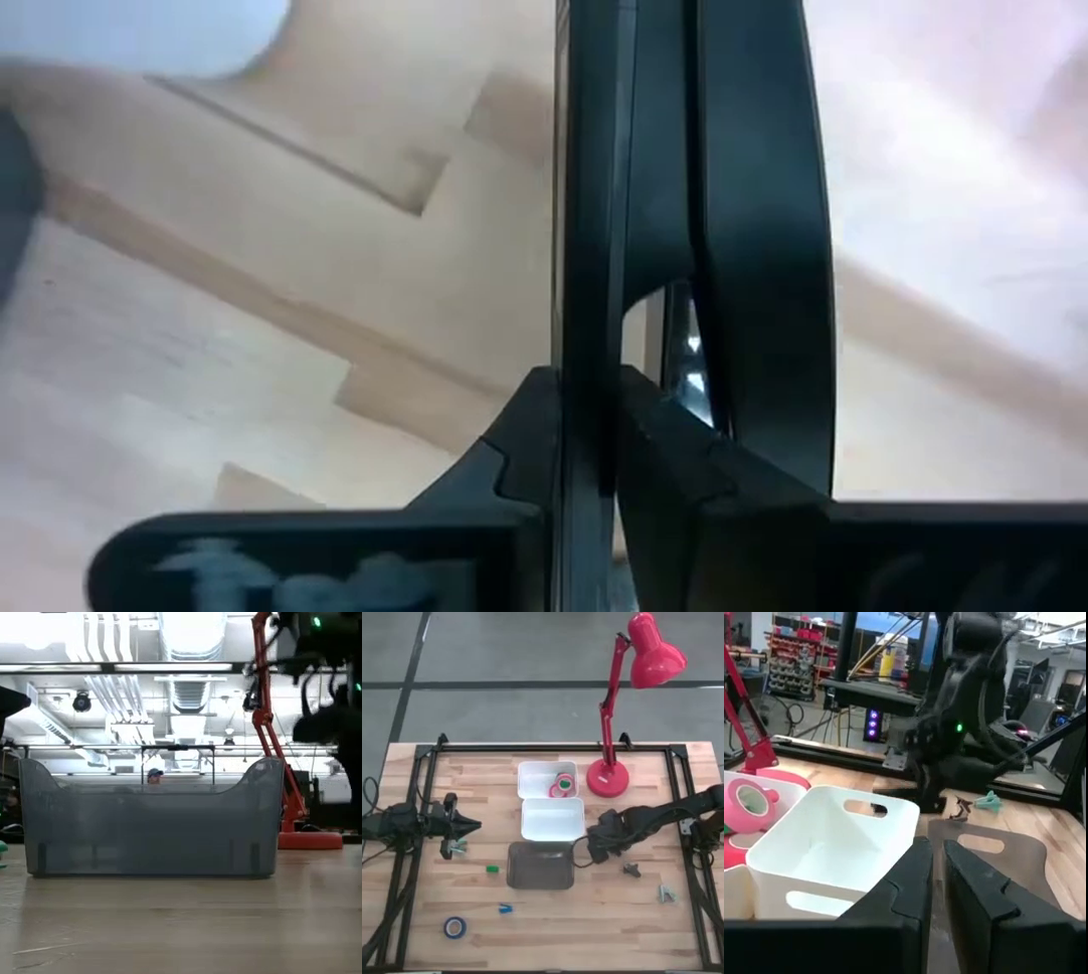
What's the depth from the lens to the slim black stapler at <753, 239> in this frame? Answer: I'd say 11 cm.
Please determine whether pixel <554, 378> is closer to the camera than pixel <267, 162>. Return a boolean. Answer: true
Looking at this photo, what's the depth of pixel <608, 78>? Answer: The depth is 9 cm.
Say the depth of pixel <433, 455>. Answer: Roughly 16 cm from the viewpoint.
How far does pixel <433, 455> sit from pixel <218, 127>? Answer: roughly 10 cm
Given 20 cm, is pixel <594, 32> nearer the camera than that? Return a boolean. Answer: true
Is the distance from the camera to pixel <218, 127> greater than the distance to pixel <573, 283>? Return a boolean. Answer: true
